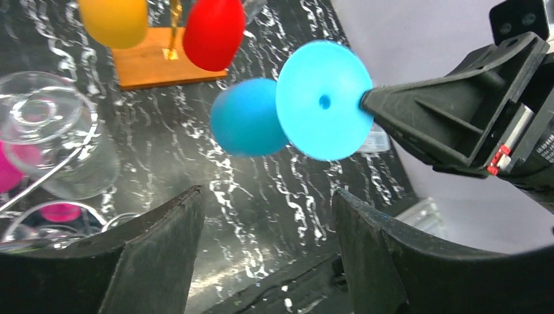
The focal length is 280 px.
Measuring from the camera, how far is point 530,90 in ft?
0.620

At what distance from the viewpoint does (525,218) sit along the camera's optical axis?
2.023 ft

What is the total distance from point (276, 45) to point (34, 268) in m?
0.740

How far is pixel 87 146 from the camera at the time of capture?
21.2 cm

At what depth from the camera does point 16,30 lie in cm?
48.6

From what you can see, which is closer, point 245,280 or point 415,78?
point 245,280

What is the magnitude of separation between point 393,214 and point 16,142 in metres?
0.761

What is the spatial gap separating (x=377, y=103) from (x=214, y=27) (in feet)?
0.843

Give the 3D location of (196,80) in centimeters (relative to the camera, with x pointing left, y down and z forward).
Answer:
(15.9, -16.6, 59.3)

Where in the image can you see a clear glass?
(49, 131)

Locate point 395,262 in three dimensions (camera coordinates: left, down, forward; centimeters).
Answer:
(-3.2, 2.7, 7.3)

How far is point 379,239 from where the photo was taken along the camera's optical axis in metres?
0.084

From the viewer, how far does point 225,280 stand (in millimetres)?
530

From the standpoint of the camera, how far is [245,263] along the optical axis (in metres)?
0.553

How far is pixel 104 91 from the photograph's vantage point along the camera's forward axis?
521 mm

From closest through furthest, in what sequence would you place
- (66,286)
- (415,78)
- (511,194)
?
(66,286) < (511,194) < (415,78)

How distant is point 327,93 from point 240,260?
451 mm

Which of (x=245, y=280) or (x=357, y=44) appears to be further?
(x=357, y=44)
